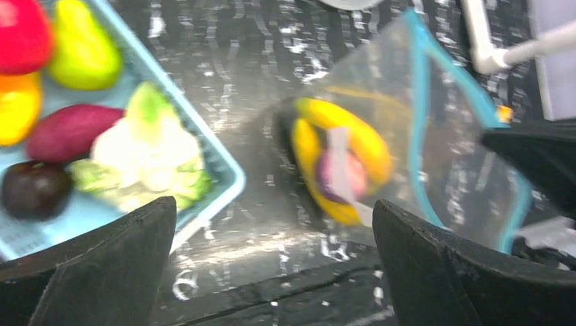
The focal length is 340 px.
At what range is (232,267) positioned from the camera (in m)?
0.435

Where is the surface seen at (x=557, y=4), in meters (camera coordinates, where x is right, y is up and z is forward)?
(0.542, 0.319, 0.690)

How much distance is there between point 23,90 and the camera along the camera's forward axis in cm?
32.1

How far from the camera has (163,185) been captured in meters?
0.334

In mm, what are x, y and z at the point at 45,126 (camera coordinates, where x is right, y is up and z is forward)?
(-243, 36, 327)

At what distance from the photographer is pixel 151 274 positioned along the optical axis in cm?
12.1

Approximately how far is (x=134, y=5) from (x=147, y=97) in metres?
0.154

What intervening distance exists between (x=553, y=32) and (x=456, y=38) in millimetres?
143

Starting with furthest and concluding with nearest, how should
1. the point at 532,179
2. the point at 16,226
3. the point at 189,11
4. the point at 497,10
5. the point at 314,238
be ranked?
1. the point at 497,10
2. the point at 314,238
3. the point at 189,11
4. the point at 16,226
5. the point at 532,179

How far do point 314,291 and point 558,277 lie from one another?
443 mm

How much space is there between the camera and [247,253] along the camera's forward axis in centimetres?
44.4

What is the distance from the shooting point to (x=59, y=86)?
1.212ft

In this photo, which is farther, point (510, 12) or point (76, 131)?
point (510, 12)

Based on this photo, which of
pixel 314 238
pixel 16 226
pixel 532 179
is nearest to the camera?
pixel 532 179

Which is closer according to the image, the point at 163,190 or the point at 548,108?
the point at 163,190

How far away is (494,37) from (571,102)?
224 millimetres

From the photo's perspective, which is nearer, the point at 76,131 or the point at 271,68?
the point at 76,131

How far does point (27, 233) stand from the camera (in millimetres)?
335

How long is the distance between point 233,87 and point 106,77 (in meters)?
0.157

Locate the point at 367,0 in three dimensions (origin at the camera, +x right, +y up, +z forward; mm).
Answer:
(124, 254, 530)

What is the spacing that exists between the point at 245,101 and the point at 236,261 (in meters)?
0.213

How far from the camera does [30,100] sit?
1.067ft

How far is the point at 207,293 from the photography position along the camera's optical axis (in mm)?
422
